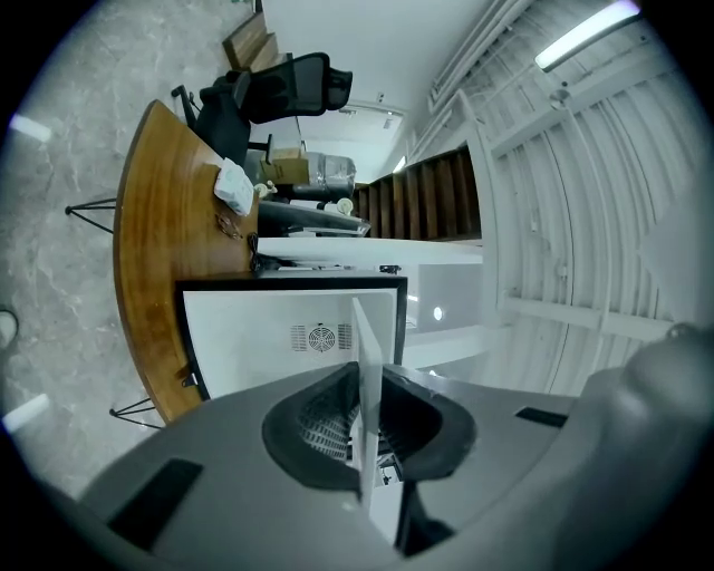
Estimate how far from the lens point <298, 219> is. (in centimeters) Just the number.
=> 135
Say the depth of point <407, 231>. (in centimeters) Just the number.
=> 256
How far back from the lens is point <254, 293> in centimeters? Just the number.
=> 27
